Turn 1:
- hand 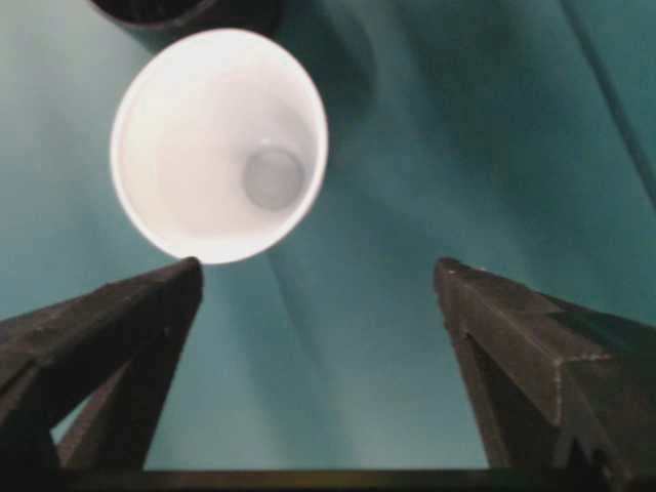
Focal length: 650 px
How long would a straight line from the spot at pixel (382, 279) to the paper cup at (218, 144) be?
94 mm
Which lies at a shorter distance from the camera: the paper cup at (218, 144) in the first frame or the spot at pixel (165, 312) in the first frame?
the spot at pixel (165, 312) in the first frame
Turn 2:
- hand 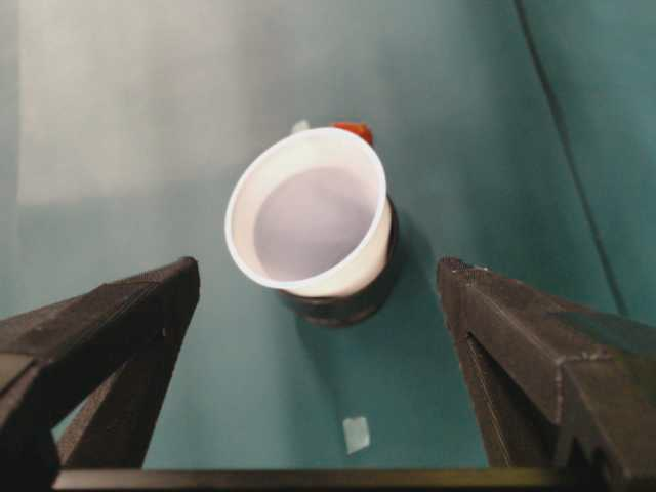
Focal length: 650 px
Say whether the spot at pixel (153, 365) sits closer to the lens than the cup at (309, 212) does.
yes
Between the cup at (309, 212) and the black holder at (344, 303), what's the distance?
52 mm
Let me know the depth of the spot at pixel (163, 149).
413 mm
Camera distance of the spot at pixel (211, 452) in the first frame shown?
300 mm
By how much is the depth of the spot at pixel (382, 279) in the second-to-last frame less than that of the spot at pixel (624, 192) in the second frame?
79 mm
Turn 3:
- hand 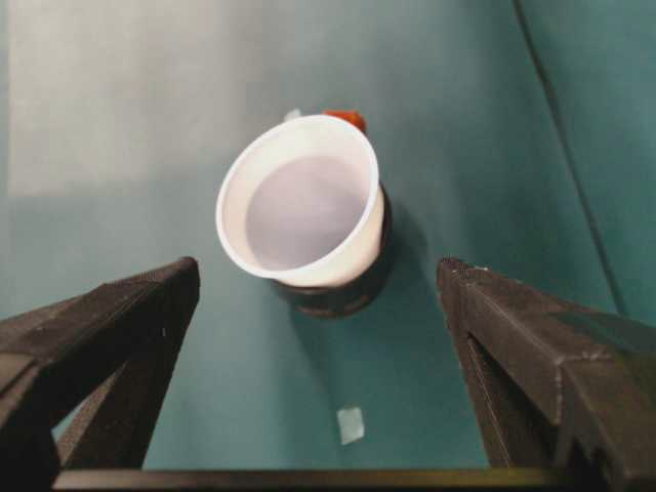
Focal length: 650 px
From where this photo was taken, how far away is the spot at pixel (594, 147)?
374 mm
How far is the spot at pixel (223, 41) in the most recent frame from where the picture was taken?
427 mm
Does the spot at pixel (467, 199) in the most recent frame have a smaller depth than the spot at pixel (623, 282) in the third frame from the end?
no
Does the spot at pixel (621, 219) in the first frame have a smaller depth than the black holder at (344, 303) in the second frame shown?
yes
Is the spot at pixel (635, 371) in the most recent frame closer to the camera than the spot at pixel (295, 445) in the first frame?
yes
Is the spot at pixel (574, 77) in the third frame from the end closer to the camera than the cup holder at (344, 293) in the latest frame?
yes
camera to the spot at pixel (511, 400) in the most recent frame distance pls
99 mm
